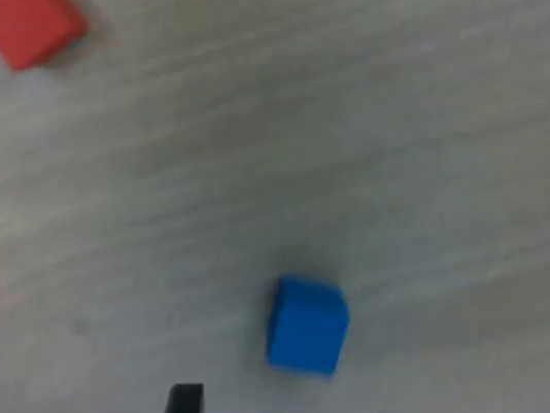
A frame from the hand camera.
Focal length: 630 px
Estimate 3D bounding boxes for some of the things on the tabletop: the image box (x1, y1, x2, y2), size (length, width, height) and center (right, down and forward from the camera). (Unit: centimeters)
1. blue cube: [268, 276, 349, 376]; [2.8, 2.8, 2.4]; [1.2, 4.5, 25.1] cm

